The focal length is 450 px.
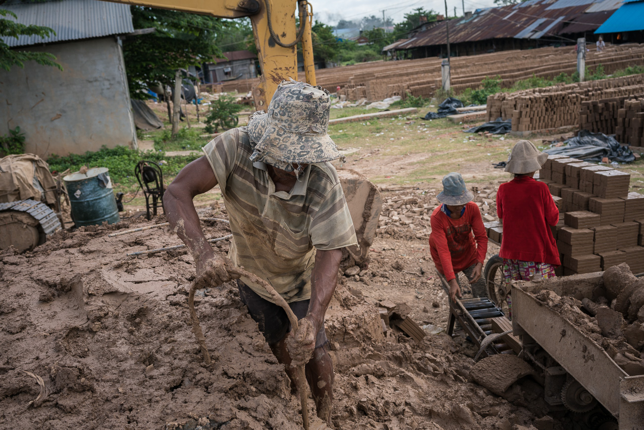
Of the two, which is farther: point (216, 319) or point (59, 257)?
point (59, 257)

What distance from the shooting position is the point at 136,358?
2.68 metres

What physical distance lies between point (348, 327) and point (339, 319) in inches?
3.9

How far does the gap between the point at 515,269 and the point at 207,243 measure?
9.90 ft

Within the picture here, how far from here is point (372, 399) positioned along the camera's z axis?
2.89m

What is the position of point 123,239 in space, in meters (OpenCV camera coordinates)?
(-2.23, 0.28, 5.04)

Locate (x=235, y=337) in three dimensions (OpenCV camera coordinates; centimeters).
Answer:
(-54, 77, 282)

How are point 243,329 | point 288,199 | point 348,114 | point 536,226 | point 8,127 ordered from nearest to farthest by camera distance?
point 288,199 < point 243,329 < point 536,226 < point 8,127 < point 348,114

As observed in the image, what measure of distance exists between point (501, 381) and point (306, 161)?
2.14 metres

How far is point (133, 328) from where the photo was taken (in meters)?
3.01

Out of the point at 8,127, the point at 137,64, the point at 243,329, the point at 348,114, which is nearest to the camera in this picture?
the point at 243,329

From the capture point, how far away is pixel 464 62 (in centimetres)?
2777

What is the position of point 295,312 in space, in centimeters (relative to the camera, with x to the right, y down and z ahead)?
(-15, 58, 267)

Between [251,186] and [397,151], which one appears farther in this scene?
[397,151]

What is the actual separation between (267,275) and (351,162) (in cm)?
928

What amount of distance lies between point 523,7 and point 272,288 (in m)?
43.9

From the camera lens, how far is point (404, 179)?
9586mm

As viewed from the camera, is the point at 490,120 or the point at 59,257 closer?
the point at 59,257

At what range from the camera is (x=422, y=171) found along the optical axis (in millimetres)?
10016

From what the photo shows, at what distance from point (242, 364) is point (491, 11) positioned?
4542cm

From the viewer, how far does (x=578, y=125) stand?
39.5ft

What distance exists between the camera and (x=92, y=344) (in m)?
2.84

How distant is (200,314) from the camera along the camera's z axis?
3.14 meters
